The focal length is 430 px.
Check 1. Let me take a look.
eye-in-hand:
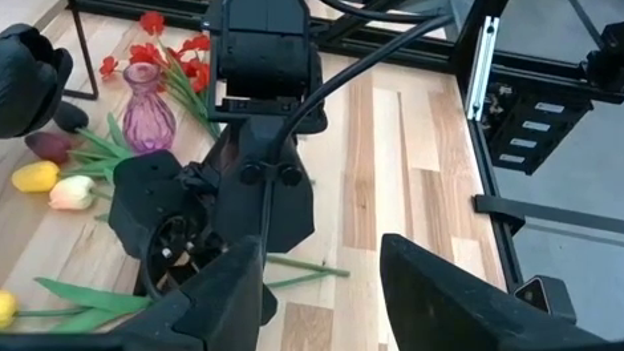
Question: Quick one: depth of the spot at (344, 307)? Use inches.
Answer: 16.6

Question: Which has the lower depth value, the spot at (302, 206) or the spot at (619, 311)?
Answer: spot at (302, 206)

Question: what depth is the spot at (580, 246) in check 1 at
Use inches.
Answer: 66.6

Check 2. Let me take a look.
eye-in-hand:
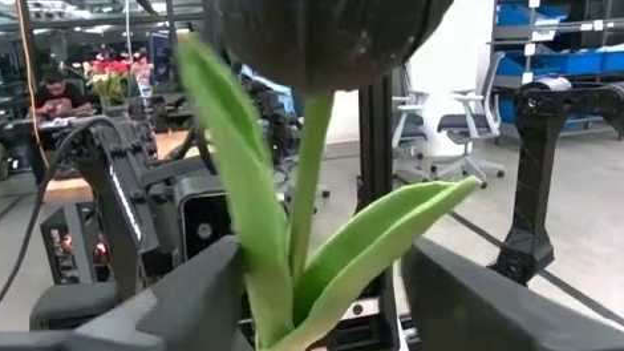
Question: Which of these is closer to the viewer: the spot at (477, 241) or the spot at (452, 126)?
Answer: spot at (477, 241)

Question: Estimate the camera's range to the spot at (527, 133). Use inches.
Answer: 26.1

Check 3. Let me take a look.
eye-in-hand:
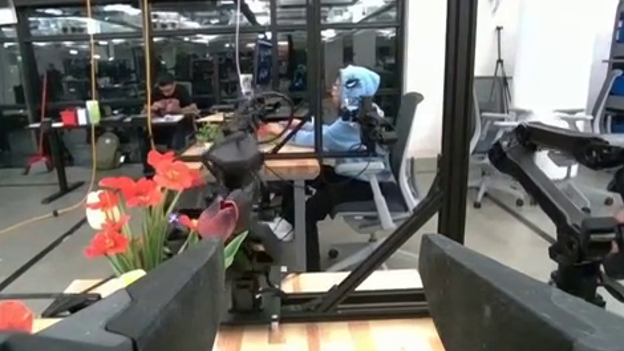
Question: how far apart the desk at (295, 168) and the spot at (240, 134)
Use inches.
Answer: 56.0

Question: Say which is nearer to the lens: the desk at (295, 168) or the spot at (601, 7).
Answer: desk at (295, 168)

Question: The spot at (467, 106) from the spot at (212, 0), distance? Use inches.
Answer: 173.7

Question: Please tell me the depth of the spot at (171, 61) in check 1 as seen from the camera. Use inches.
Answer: 23.2

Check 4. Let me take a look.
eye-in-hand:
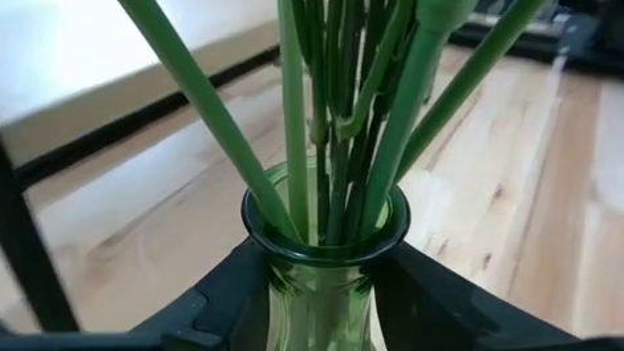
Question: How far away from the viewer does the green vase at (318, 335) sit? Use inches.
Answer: 3.9

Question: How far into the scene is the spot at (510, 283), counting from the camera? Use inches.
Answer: 10.2

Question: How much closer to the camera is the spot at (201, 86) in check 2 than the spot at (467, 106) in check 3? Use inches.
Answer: 24.0

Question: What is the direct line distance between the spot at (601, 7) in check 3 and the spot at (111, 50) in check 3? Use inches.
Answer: 187.4

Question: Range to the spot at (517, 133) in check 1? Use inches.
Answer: 31.4

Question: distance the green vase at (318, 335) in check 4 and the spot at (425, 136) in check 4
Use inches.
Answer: 2.1

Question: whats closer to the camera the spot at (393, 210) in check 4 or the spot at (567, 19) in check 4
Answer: spot at (393, 210) in check 4

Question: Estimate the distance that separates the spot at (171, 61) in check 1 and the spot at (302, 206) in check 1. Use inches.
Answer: 16.4

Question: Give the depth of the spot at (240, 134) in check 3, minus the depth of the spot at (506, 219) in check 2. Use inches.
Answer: -101.4

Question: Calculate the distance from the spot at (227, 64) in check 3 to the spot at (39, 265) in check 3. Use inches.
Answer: 105.2

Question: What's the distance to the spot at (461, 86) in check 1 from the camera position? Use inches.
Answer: 27.8

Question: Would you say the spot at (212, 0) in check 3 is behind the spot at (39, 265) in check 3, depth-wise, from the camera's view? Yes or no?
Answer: Yes

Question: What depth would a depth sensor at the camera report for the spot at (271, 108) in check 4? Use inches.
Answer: 16.8

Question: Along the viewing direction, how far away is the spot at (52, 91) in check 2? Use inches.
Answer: 147.4

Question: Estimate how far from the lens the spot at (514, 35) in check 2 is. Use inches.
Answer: 181.1

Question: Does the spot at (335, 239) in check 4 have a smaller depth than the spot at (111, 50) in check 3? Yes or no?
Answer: Yes

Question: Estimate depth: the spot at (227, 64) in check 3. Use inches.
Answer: 179.1

